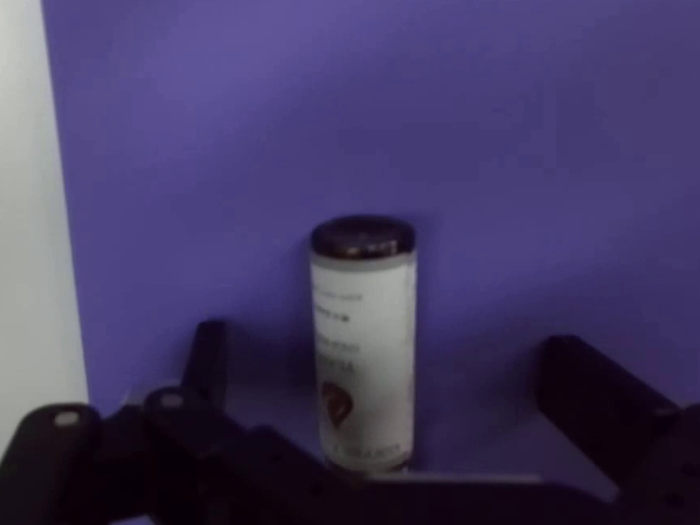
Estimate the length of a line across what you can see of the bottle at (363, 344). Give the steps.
Actual size ≈ 2.3 cm
Edge pixels: (315, 347), (414, 342)
Size in the image = √((414 − 315)² + (347 − 342)²) = 99 px
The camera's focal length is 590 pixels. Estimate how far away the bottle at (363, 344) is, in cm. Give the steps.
Distance from the camera = focal length × actual size / size in the image = 590 × 2.3 / 99 = 13.7 cm
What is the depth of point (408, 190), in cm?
14.3
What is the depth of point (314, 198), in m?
0.14
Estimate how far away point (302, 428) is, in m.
0.17
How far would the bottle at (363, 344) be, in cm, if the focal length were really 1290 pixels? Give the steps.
Distance from the camera = focal length × actual size / size in the image = 1290 × 2.3 / 99 = 30.0 cm
